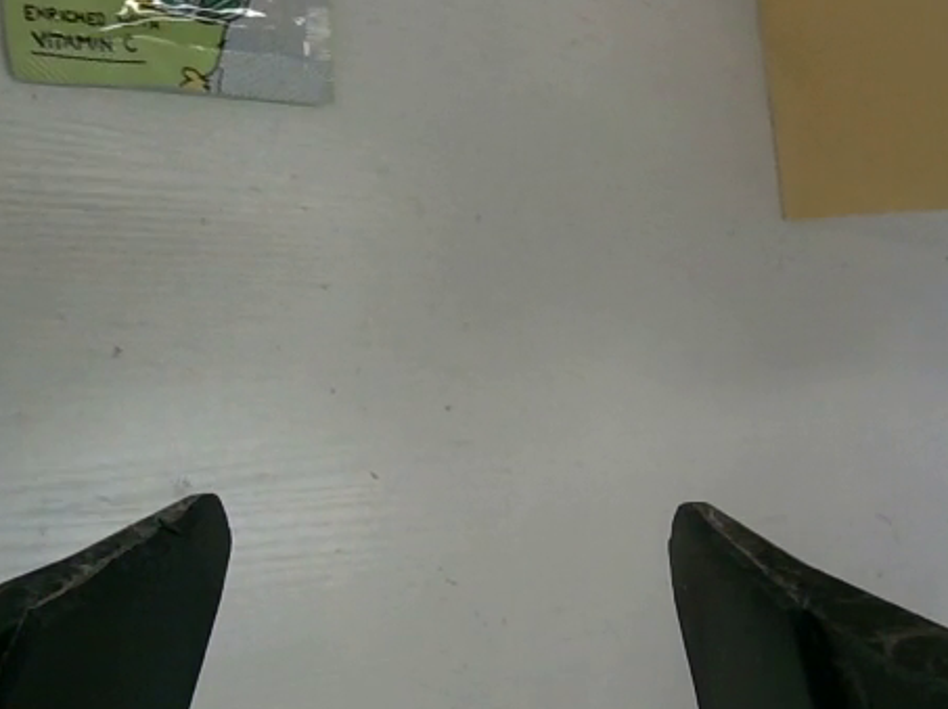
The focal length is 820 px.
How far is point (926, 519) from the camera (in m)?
0.524
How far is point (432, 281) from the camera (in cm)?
29.1
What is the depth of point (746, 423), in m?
0.404
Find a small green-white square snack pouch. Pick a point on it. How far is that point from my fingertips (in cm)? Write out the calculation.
Where the fingertips would meet: at (444, 518), depth: about 14.9 cm
Small green-white square snack pouch: at (189, 5), depth: about 22.7 cm
Forward = object depth - fingertip depth = 22.7 - 14.9 = 7.8 cm
Right of the fingertips: about -7.4 cm
Down from the fingertips: about -13.4 cm
Distance = sqrt(forward^2 + right^2 + down^2) = sqrt(7.8^2 + (-7.4)^2 + (-13.4)^2) = 17.2 cm
